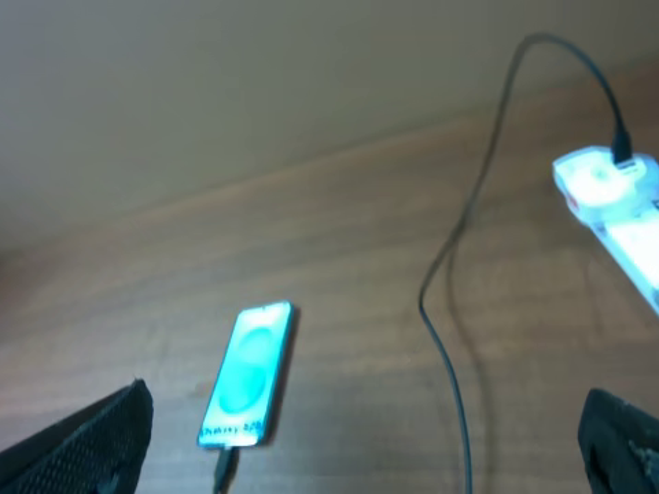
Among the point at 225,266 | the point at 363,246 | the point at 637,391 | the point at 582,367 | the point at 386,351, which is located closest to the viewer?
the point at 637,391

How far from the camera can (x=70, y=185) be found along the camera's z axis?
2.678ft

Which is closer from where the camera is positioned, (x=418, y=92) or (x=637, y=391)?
(x=637, y=391)

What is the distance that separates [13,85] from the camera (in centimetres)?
69.3

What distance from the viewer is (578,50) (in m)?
0.546

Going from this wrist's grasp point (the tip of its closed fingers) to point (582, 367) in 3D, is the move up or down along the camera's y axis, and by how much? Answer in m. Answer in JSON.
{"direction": "down", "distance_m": 0.052}

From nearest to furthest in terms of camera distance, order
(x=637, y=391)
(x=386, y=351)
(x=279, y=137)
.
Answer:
1. (x=637, y=391)
2. (x=386, y=351)
3. (x=279, y=137)

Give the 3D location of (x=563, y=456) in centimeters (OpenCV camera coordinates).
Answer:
(14.9, 13.4, 27.1)

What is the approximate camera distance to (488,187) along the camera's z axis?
0.484 metres

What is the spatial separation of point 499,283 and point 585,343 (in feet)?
0.296

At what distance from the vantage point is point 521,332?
0.344 meters

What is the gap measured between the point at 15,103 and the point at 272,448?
2.202 ft

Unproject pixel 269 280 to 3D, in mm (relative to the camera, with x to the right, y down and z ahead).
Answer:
(-68, 39, 527)

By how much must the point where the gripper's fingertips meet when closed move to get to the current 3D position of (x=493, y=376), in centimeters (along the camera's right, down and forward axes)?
(11.7, 6.4, 23.4)

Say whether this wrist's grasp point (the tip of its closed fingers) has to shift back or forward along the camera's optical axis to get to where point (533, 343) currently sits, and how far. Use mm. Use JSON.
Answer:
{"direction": "forward", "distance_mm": 239}

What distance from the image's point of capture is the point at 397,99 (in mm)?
625

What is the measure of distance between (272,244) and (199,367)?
0.176m

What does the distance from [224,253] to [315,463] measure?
0.337m

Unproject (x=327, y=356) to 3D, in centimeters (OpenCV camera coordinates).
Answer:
(-0.1, 10.0, 41.0)

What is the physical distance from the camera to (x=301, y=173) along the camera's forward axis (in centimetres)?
68.3

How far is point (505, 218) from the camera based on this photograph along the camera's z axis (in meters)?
0.439

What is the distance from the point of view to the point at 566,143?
484 millimetres

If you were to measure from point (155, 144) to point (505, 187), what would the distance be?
54.4cm

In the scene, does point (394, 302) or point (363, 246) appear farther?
point (363, 246)

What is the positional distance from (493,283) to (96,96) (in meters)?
0.628

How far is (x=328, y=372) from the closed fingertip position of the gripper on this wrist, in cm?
31.2

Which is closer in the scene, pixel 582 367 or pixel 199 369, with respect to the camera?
pixel 582 367
